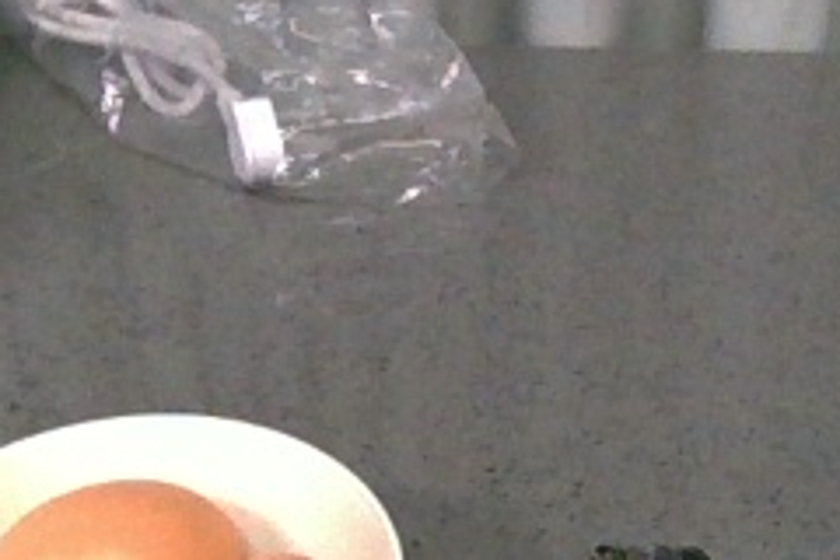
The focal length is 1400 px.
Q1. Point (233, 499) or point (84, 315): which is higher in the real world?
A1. Point (233, 499).

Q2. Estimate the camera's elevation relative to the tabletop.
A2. 9.8 in.

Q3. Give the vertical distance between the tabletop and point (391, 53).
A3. 1.8 in.

